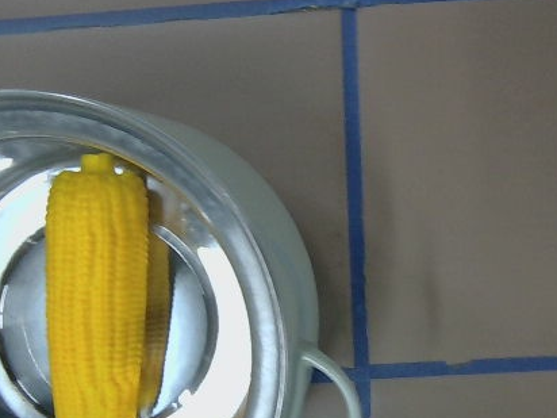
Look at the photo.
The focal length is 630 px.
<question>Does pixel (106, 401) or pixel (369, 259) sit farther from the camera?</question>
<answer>Pixel (369, 259).</answer>
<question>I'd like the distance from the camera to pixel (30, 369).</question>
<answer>About 0.389 m.</answer>
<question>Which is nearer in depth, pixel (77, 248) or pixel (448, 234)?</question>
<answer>Pixel (77, 248).</answer>
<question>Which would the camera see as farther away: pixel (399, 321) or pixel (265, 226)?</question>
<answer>Pixel (399, 321).</answer>
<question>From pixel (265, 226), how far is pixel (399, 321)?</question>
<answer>About 0.131 m.</answer>
